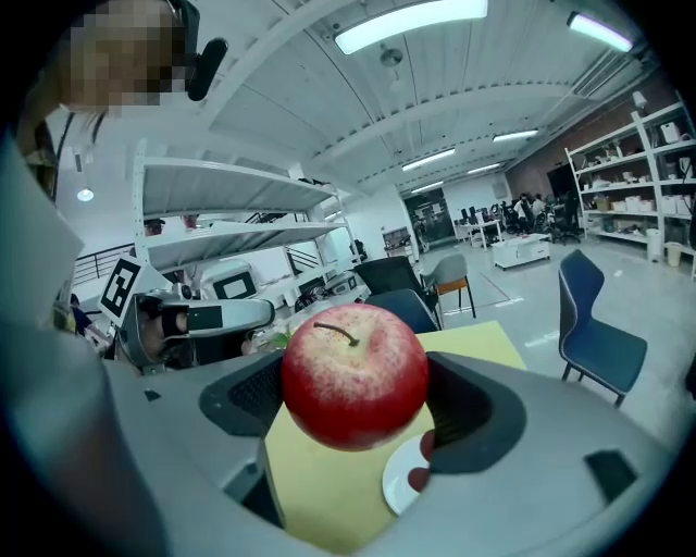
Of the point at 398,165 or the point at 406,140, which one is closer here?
the point at 406,140

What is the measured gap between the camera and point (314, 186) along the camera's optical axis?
159.6 centimetres

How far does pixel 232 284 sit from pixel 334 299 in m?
1.185

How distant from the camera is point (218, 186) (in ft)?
2.889

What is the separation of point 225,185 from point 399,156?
3.842 m

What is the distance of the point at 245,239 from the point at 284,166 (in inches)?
68.11

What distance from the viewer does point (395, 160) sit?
11.626 ft

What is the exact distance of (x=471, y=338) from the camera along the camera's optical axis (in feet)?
1.317

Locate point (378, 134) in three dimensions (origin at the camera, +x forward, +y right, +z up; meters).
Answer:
(2.101, 0.414, 2.181)

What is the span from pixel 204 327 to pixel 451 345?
21.30 inches

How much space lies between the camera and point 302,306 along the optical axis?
6.887 ft

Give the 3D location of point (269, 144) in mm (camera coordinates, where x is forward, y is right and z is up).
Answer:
(1709, -1107, 1722)

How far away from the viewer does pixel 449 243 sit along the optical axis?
16.603ft

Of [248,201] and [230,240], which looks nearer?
[230,240]

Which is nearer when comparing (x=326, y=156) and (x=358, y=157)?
(x=326, y=156)

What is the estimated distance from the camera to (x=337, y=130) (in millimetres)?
2022

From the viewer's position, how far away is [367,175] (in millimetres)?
4114

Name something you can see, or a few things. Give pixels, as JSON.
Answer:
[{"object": "plate", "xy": [399, 479]}, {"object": "apple", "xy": [355, 375]}]
